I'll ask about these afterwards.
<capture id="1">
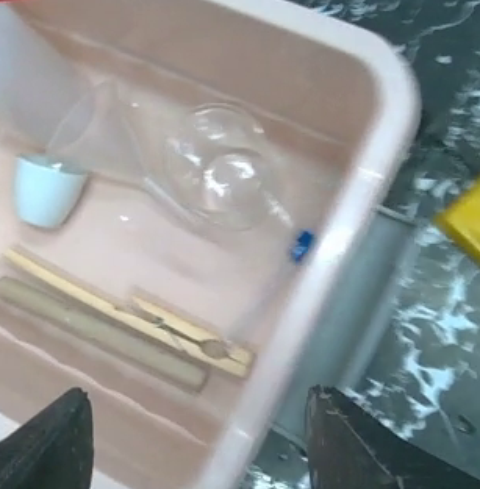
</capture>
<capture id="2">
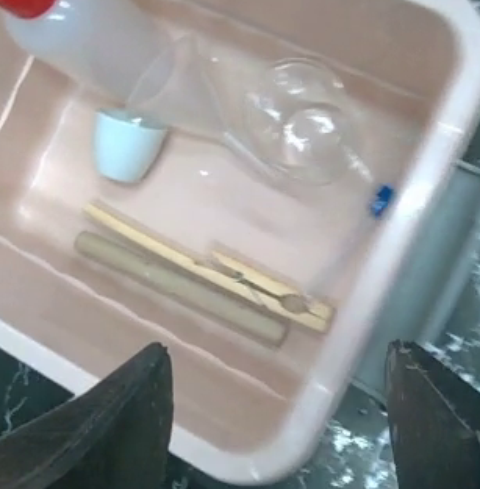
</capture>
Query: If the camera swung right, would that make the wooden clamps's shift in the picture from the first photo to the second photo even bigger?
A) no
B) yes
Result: A
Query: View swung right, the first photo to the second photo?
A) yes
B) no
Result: B
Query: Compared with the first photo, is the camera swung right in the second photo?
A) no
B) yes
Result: A
